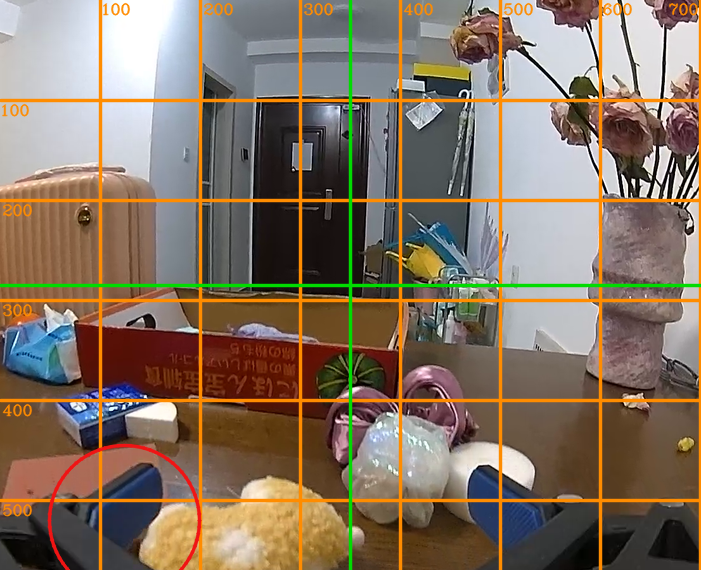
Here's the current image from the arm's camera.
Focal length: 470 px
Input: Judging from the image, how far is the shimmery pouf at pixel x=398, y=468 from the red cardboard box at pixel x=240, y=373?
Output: It comes to 201 millimeters.
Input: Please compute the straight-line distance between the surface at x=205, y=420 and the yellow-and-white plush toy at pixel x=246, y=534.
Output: Best guess: 233 millimeters.
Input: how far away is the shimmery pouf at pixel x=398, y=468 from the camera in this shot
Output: Depth: 241 millimeters.
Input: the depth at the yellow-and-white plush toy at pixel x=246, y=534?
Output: That's 164 millimeters.
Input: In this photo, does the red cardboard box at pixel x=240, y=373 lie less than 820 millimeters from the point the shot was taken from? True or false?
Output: True.
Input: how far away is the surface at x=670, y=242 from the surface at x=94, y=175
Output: Straight line: 728 millimeters.
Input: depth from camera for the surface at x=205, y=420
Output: It's about 380 millimeters away.
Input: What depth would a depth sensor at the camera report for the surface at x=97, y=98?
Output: Maybe 2579 millimeters.
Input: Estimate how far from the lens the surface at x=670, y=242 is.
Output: Roughly 477 millimeters from the viewpoint.
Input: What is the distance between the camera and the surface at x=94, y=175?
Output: The depth is 547 millimeters.
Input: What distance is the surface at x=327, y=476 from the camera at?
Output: 306 millimeters or so.
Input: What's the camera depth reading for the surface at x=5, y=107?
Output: Looks like 2613 millimeters.
